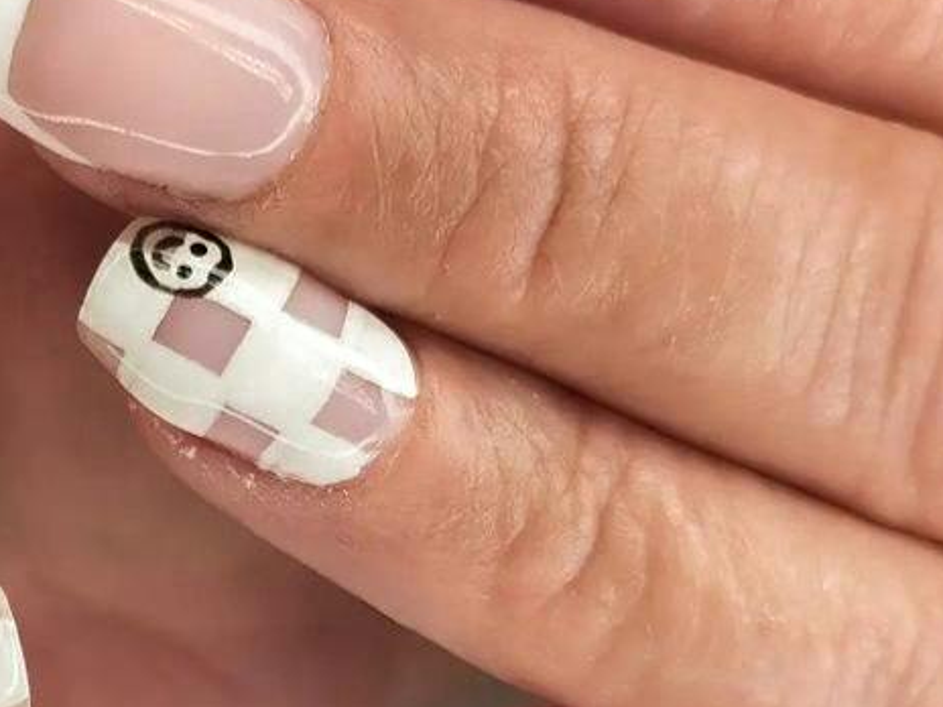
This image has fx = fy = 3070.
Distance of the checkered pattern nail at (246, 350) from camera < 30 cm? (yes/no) Yes
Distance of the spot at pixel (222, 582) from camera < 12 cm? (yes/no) No
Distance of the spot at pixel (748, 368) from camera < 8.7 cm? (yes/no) No
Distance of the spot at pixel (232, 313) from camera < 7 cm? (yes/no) No
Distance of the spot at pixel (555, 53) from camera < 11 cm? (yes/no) No
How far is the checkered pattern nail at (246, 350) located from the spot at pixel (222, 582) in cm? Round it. 4 cm
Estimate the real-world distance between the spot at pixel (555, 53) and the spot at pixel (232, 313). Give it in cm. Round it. 2 cm
